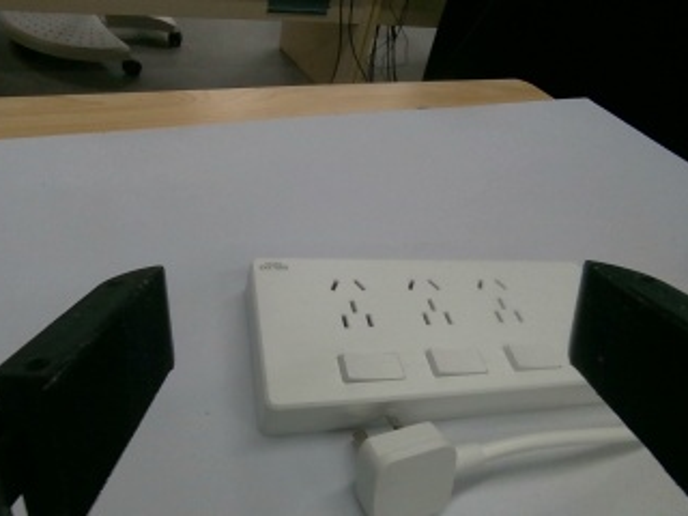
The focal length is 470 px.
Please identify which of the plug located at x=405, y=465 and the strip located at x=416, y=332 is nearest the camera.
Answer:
plug
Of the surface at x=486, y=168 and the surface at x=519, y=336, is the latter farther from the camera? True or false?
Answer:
false
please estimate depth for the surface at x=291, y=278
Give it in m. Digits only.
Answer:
0.238
